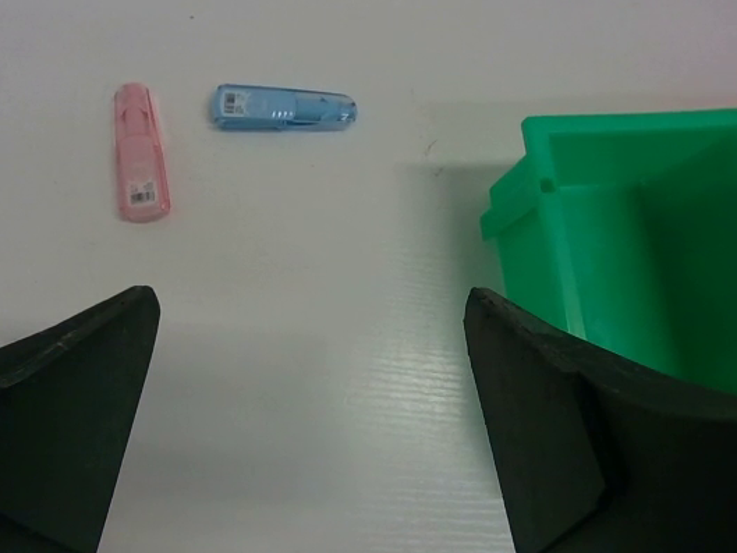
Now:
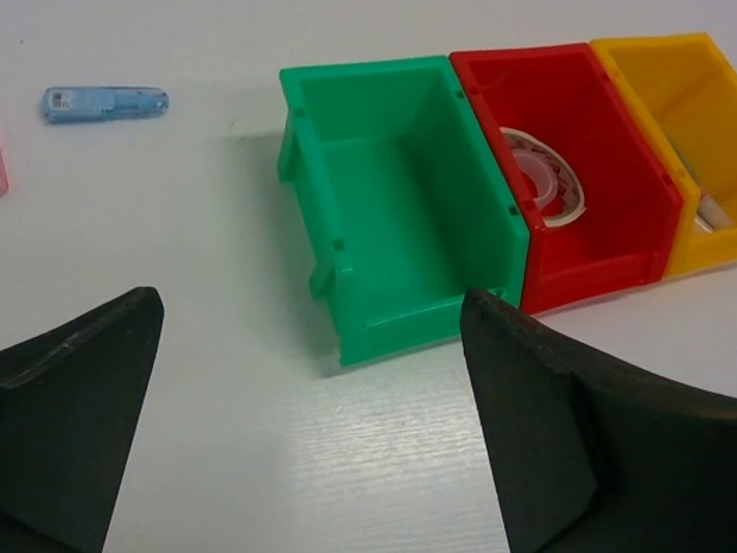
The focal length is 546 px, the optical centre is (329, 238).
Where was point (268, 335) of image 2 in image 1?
[449, 433]
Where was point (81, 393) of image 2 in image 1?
on the gripper
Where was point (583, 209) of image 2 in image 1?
out of view
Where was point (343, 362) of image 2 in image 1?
hidden
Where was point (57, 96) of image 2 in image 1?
[230, 99]
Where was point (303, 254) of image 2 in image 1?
hidden
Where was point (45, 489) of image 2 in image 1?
on the gripper
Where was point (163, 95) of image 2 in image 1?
[351, 105]
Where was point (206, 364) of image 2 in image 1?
[376, 459]
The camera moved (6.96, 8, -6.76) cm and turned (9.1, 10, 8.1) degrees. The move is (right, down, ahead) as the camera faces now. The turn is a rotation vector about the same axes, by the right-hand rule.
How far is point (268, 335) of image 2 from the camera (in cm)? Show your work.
Same point in image 1: (449, 433)
Lens distortion: small
Corrected for the turn = (449, 433) rotated by (-9.1, -10, -8.1) degrees = (390, 517)
Parallax in y = 517 - 335 = 182 px
Pixels from centre = 517 - 238 = 279 px
Depth = (focal length · move down - pixels from centre · move ahead) / parallax = (546 · 8 - 279 · (-6.76)) / 182 = (4368 - (-1886.04)) / 182 = 6254.04 / 182 = 34.4 cm
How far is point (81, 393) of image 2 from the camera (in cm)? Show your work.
Same point in image 1: it moves with the camera, so can't triangulate
Depth ≈ 10.3 cm
